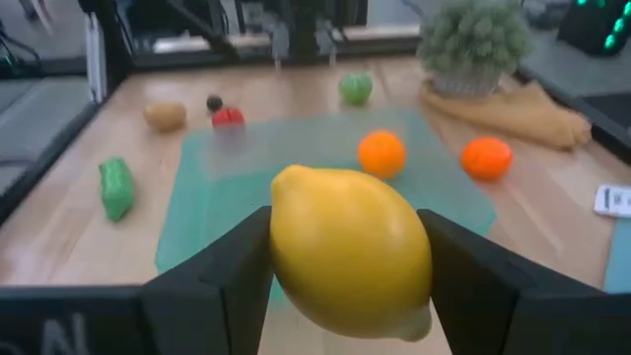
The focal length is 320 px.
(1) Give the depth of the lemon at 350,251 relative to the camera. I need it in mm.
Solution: Roughly 77 millimetres from the viewpoint.
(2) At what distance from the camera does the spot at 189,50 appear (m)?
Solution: About 0.641 metres.
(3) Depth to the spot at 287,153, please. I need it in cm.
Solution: I'd estimate 37.8 centimetres.
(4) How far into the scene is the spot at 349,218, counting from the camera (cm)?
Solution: 8.0 centimetres, roughly.
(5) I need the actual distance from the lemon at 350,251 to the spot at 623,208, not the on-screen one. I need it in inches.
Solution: About 15.5 inches.
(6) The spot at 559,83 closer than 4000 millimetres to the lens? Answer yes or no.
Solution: yes
